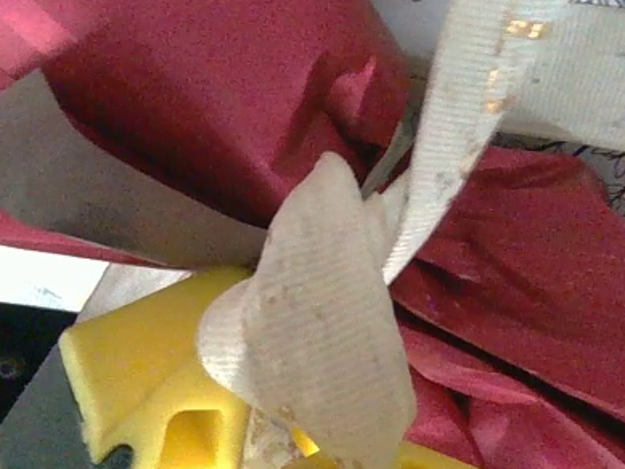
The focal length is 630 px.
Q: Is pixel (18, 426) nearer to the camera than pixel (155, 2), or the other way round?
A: pixel (155, 2)
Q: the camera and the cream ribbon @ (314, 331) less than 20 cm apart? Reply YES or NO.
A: YES.
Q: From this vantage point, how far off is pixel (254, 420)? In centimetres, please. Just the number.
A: 11.2
